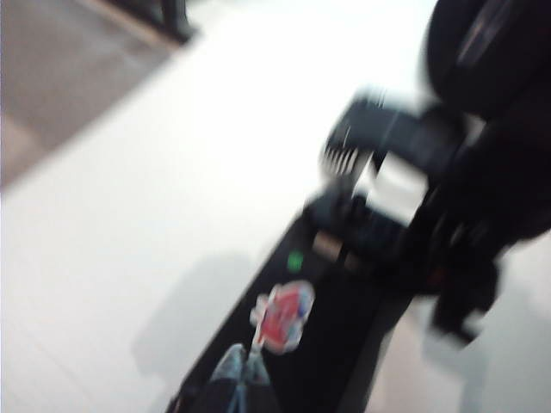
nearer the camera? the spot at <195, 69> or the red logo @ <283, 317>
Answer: the red logo @ <283, 317>
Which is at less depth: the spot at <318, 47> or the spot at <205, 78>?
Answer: the spot at <205, 78>
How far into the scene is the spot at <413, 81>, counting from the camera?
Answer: 0.50 metres
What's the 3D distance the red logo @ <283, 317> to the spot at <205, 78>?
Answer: 0.27 metres
